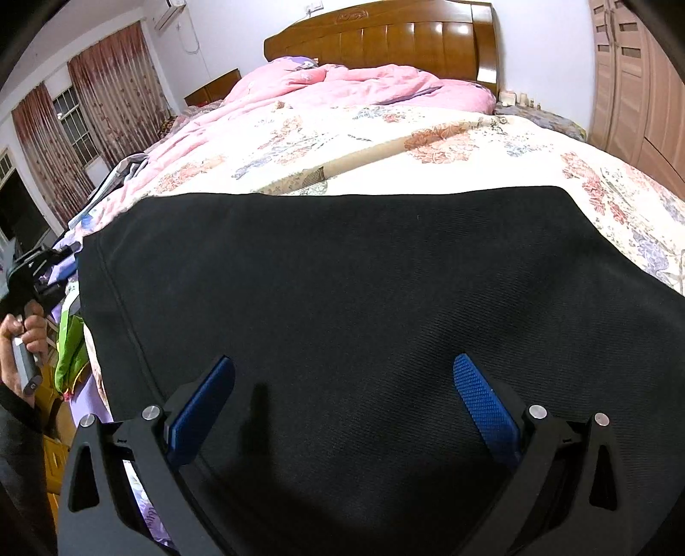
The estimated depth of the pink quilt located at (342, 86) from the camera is 35.6 inches.
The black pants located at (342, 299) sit 6.1 inches from the camera.
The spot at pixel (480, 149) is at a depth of 9.6 inches.
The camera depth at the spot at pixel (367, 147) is 10.5 inches.
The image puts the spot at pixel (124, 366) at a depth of 6.5 inches.
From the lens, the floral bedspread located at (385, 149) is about 10.4 inches away.
